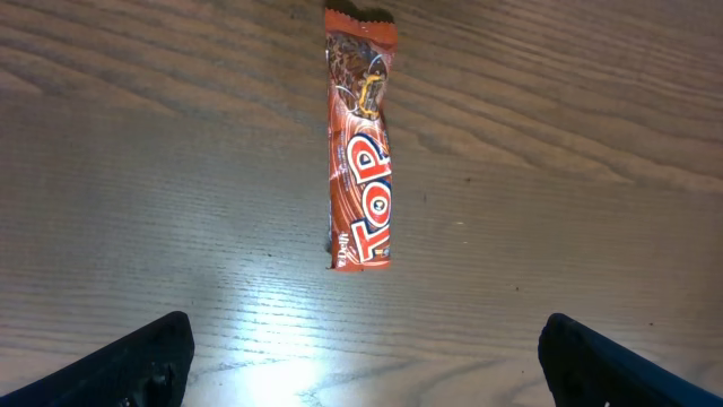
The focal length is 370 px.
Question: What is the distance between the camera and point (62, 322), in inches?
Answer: Close to 10.1 in.

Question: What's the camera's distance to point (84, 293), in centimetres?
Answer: Depth: 25.4 cm.

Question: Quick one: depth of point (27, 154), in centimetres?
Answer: I'd estimate 22.7 cm.

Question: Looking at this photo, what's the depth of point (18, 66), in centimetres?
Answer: 21.6 cm.

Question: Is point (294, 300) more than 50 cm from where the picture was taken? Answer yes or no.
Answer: No.

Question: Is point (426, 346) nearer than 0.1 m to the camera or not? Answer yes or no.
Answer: No.

